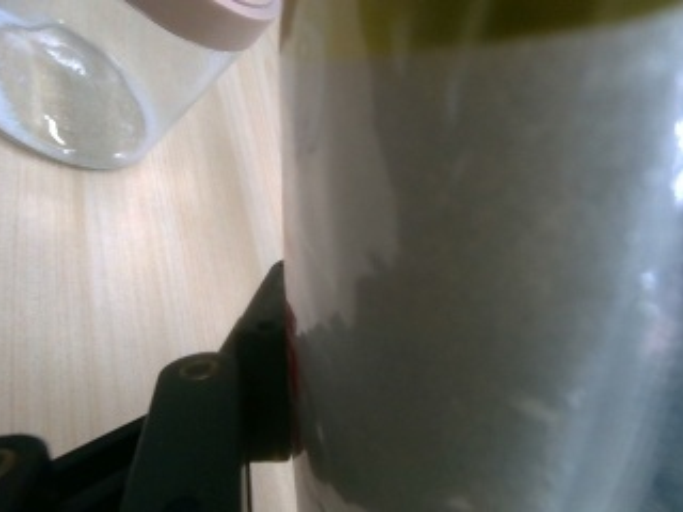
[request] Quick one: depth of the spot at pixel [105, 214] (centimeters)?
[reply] 18.3 cm
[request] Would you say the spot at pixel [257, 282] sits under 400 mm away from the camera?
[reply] Yes
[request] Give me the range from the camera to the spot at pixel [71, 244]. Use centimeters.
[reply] 16.8 cm
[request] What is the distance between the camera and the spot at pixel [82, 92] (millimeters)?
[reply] 160 mm
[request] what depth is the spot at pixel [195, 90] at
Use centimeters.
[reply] 17.4 cm
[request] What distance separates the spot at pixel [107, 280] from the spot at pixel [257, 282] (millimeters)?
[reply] 66 mm
